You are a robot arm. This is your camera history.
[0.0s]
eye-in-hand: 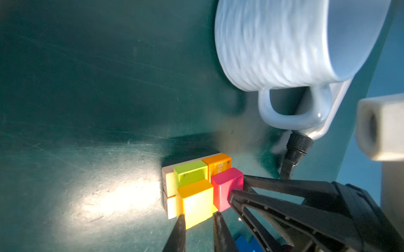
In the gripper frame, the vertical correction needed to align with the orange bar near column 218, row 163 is 3 mm up.
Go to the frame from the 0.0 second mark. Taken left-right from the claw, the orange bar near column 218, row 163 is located 21 mm right.
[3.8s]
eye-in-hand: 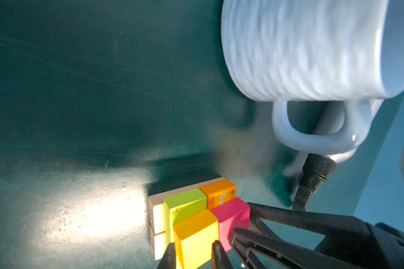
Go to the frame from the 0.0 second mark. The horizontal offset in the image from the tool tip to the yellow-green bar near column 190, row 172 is 7 mm left.
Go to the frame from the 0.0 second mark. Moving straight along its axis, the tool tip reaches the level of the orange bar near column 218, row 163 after 55 mm.
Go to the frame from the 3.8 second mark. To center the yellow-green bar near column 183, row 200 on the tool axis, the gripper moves 6 mm left and 5 mm up.
